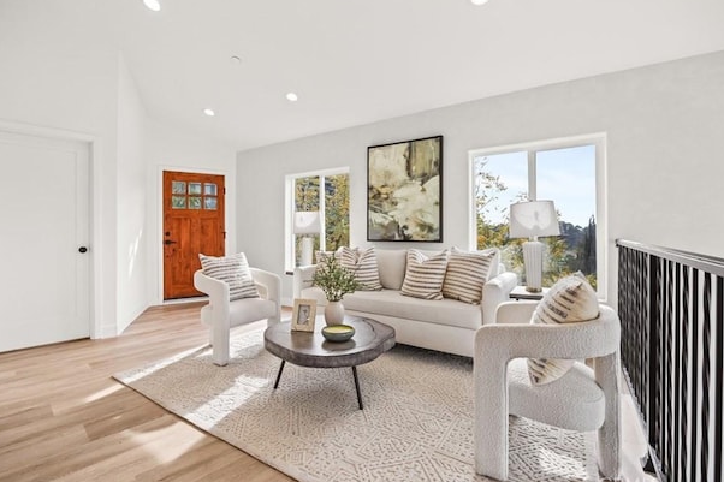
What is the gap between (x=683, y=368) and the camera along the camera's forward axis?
1435mm

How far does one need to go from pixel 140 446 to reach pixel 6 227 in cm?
281

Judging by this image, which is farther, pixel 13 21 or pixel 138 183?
pixel 138 183

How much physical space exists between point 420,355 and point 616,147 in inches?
97.4

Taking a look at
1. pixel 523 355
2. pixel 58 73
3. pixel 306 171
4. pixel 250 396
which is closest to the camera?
pixel 523 355

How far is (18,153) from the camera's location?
3390 millimetres

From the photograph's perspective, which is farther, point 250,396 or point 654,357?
point 250,396

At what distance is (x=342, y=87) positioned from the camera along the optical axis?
408cm

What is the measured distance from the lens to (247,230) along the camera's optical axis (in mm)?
6356

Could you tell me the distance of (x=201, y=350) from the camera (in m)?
3.43

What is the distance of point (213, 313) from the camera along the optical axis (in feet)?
10.00

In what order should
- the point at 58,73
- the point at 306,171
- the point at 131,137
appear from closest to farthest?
the point at 58,73 < the point at 131,137 < the point at 306,171

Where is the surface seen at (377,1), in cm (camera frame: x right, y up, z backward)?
(12, 188, -291)

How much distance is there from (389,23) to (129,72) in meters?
3.28

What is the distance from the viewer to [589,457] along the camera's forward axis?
1832 millimetres

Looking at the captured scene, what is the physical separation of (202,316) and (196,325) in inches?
49.8

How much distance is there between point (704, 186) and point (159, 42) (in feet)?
16.7

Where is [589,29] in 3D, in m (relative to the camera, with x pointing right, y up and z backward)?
(1.71, 1.59, -2.81)

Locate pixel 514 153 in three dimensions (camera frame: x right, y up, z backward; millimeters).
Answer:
(1562, 903, -3844)

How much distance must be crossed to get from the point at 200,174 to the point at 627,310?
233 inches

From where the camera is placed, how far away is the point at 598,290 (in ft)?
11.0

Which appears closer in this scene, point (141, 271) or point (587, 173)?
point (587, 173)

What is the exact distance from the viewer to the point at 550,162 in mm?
3639
